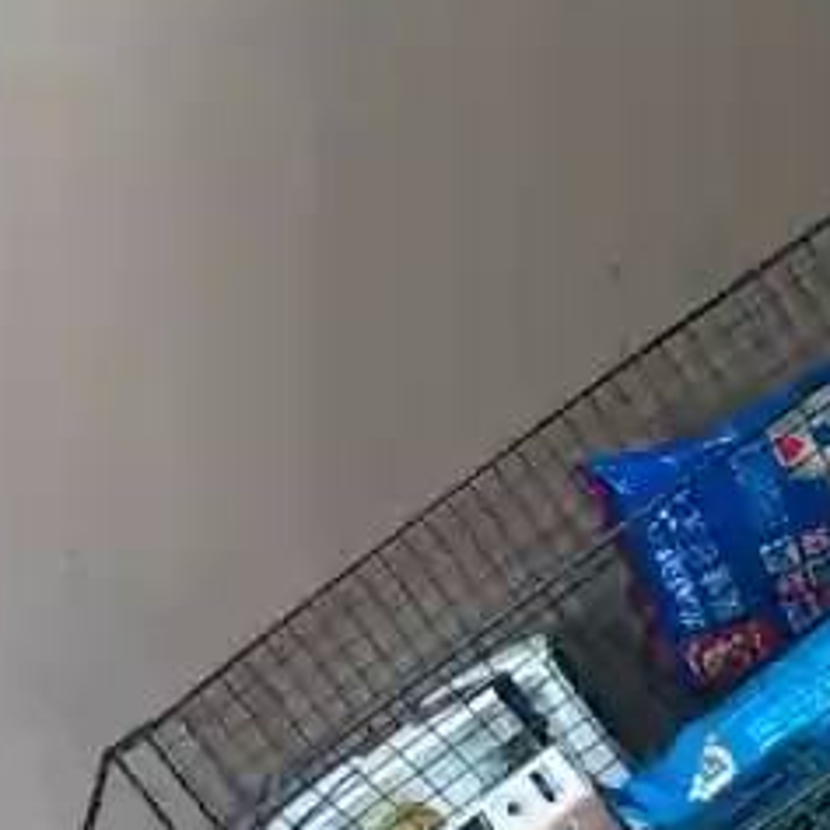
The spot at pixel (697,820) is 199 mm above the tabletop.
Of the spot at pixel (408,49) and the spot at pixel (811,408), the spot at pixel (408,49) is lower.
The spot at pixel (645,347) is 26 mm above the tabletop.
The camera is 601 mm above the tabletop.
